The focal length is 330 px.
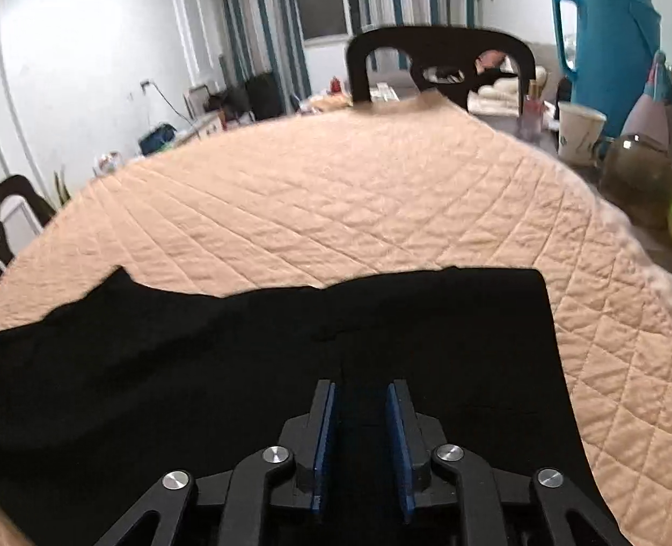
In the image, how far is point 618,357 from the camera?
0.132m

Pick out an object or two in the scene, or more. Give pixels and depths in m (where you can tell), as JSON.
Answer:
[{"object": "pants", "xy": [201, 366], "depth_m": 0.159}, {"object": "blue thermos", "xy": [609, 49]}, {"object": "cup", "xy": [579, 132], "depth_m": 0.308}, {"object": "glass jar", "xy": [638, 178]}]

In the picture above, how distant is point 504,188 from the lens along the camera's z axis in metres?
0.273

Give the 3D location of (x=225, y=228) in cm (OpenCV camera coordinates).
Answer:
(-10.3, -4.3, 29.7)

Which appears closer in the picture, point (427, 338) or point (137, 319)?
point (427, 338)

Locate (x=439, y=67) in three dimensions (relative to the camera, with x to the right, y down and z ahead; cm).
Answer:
(19.7, -42.0, 54.9)

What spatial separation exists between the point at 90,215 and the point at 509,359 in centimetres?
62.3

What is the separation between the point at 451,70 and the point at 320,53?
3.648m

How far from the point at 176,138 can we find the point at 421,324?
253.1 cm

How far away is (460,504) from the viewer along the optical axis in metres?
0.055

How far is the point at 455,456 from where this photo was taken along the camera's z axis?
0.229 ft

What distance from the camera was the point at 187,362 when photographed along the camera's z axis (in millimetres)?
162

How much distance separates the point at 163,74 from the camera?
7.537 feet

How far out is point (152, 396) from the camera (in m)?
0.148

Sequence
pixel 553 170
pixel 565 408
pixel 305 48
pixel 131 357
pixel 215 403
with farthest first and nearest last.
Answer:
pixel 305 48
pixel 553 170
pixel 131 357
pixel 215 403
pixel 565 408

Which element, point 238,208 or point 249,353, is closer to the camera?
point 249,353

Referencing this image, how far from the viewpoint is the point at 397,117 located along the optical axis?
1.615 feet

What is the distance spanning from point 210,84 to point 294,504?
410.6 centimetres
